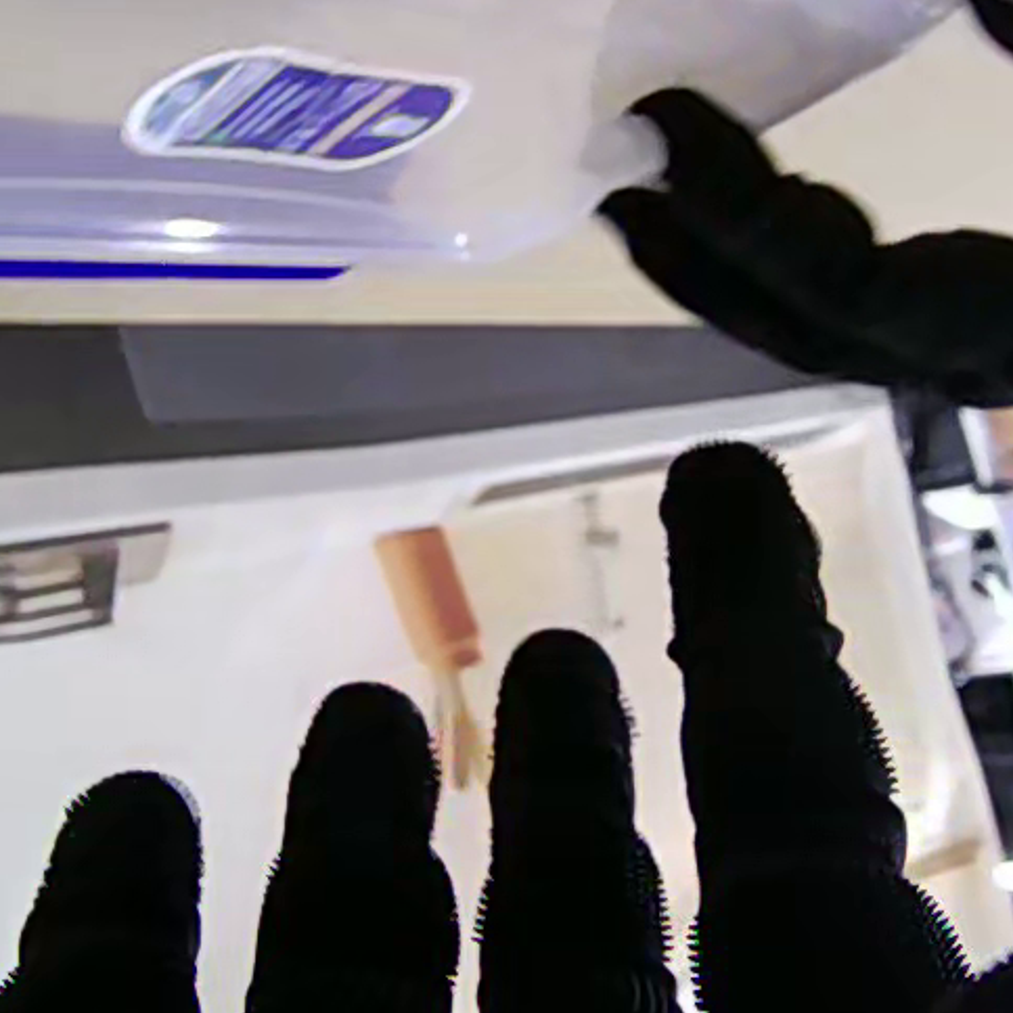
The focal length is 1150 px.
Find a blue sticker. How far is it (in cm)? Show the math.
Location: (256, 105)
Edges: (143, 96), (448, 121)
Size in the image = √((448 − 143)² + (121 − 96)²) = 306 px
Physical size ≈ 4.9 cm
Distance = focal length × physical size / size in the image = 1150 × 4.9 / 306 = 18.4 cm
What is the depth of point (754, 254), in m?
0.209
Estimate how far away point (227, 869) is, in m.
0.517
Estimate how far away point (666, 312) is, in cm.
85.9
